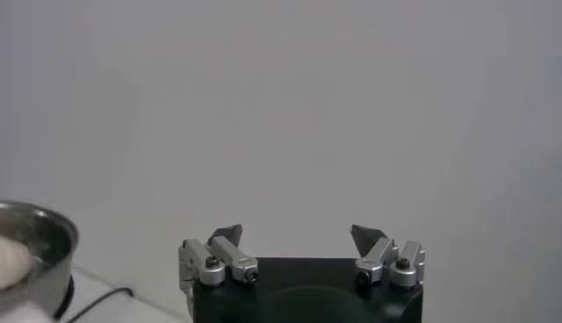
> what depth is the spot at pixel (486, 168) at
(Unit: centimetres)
39.3 centimetres
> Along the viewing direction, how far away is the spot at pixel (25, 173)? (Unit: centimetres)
66.5 centimetres
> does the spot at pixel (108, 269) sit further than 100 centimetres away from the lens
no
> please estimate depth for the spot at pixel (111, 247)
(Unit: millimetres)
601 millimetres
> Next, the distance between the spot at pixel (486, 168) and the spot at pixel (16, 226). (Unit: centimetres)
65.1 centimetres
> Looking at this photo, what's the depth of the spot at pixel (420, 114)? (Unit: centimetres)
41.0 centimetres
